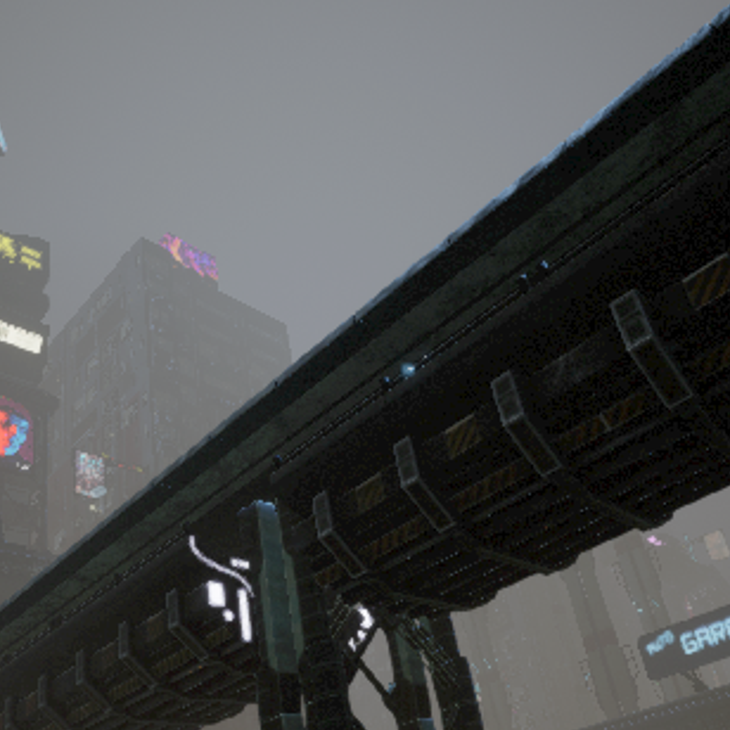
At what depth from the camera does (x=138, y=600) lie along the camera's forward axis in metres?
10.9

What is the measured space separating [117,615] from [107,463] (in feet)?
153

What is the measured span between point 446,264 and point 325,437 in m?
2.55

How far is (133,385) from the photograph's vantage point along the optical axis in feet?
211

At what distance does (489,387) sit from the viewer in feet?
25.8

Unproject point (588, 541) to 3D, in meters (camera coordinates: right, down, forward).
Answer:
(2.70, 2.13, 8.82)

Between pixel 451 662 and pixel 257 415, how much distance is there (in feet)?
14.9

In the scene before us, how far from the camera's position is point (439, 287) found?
7.76m

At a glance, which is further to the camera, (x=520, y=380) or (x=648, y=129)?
(x=520, y=380)

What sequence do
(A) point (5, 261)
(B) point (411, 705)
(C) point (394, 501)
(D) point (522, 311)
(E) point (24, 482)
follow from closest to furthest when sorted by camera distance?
1. (D) point (522, 311)
2. (C) point (394, 501)
3. (B) point (411, 705)
4. (E) point (24, 482)
5. (A) point (5, 261)

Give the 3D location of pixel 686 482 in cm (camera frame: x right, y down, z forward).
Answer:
(340, 126, 787)

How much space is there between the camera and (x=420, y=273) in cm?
759

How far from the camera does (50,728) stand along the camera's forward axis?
12.3 metres

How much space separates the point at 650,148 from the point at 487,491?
11.1ft

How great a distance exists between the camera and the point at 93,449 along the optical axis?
6560 cm

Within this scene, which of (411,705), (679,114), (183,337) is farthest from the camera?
(183,337)

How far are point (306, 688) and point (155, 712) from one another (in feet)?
15.3

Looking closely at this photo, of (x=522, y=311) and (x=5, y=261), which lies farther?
(x=5, y=261)

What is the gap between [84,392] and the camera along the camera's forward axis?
7062 centimetres

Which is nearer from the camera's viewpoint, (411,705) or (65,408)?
(411,705)

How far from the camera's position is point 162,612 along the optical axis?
10541 millimetres

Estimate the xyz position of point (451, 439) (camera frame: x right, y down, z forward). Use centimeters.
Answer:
(90, 81, 784)

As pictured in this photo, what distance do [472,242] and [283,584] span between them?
5179 millimetres
